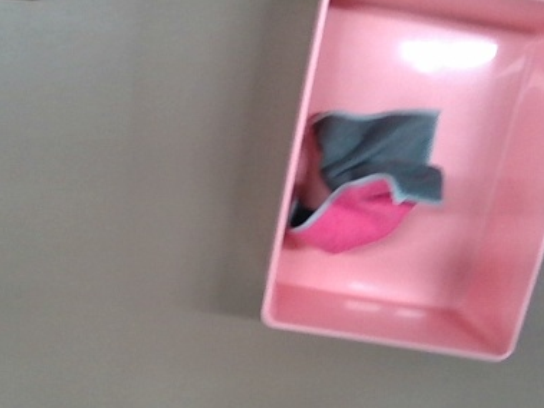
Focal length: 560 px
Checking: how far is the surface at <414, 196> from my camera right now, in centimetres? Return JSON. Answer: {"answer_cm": 55.5}
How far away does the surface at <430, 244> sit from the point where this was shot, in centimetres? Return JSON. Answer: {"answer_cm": 61.2}
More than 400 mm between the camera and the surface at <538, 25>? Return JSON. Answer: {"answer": true}
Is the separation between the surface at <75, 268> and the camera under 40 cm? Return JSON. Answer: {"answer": false}
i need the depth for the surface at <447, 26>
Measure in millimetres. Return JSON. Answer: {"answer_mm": 570}
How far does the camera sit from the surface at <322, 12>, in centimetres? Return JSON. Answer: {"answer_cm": 46.4}
